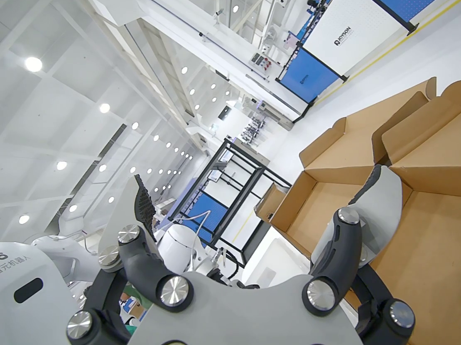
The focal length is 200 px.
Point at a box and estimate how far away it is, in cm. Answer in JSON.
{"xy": [275, 193], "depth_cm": 161.6}
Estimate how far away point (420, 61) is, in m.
1.823
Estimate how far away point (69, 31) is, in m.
2.329
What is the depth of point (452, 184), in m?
0.255
